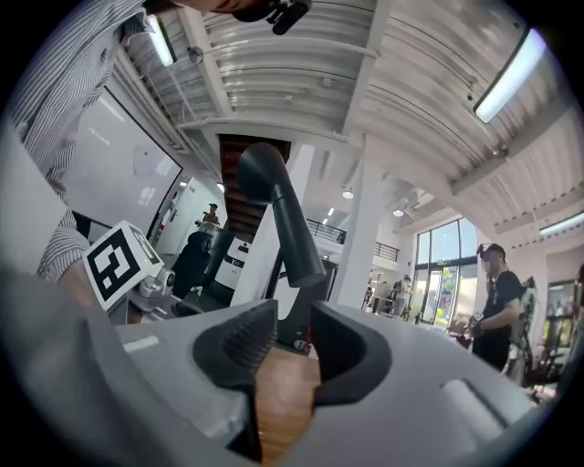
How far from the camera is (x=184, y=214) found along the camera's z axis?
3.269 m

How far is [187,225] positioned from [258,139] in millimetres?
3185

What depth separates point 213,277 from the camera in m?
1.958

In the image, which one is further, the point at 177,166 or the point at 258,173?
the point at 177,166

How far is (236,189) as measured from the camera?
2.666 metres

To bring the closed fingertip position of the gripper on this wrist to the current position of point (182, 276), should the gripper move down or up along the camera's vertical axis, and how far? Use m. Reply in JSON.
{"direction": "down", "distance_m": 0.313}

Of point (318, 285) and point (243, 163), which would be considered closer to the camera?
point (243, 163)

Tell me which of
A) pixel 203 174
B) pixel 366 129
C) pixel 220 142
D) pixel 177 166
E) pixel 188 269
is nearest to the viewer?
pixel 188 269

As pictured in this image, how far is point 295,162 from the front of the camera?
1.588 metres

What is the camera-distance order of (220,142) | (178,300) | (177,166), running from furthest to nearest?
(220,142) → (177,166) → (178,300)

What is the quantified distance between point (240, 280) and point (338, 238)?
5.323 meters

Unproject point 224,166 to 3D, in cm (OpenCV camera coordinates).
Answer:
(-133.5, -128.7, 235.8)

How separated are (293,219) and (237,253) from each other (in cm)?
201.3

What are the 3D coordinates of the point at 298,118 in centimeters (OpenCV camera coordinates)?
(7.7, -149.3, 148.6)

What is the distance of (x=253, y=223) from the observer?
3086mm

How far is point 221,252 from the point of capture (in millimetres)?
2156

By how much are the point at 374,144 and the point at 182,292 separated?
2.511 m

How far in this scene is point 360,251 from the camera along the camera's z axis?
1.028m

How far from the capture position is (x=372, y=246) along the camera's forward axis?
40.64 inches

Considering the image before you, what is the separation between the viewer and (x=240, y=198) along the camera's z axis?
268.9cm

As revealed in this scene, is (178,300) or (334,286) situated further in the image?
(334,286)

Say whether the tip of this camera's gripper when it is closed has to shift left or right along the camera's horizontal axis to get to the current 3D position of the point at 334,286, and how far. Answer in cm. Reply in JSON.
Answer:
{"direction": "right", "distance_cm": 37.1}

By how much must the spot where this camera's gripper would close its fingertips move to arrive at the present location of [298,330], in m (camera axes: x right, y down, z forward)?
(0.068, 0.957, 1.137)

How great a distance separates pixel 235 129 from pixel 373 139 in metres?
1.906

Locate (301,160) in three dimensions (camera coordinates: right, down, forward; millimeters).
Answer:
(123, -1028, 1810)

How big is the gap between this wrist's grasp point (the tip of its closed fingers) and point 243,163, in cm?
24.3

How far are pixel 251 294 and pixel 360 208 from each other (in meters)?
1.416
